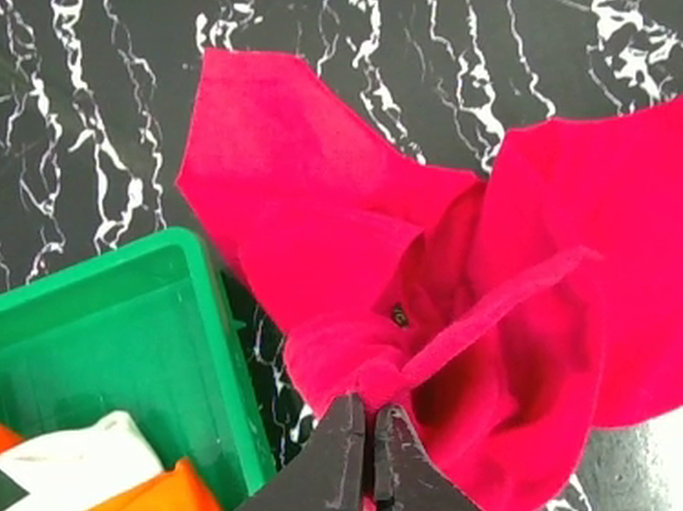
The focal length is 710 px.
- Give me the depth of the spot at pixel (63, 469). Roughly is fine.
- Estimated at 0.43 metres.
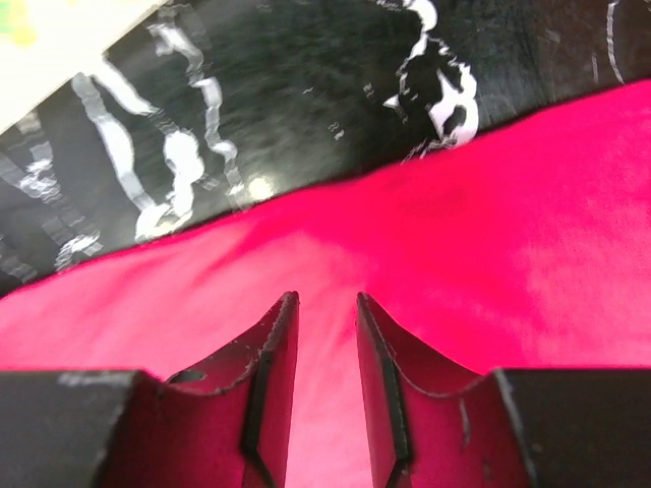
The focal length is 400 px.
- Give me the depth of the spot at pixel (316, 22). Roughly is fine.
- Estimated at 0.13 metres.
